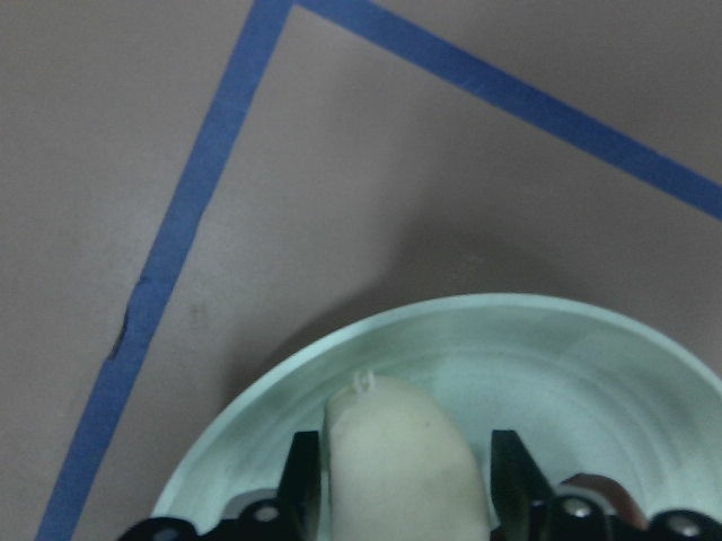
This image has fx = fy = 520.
Question: The spot at pixel <545, 347> — depth? Tell me briefly.
Answer: Estimated at 6.2 in.

Question: Where in the image can you see the green plate?
Answer: <564, 361>

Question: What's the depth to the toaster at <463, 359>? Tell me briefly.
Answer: No toaster in view, so I can't say.

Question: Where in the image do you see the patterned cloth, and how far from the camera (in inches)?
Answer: I can't answer that: there isn't a patterned cloth in the photo.

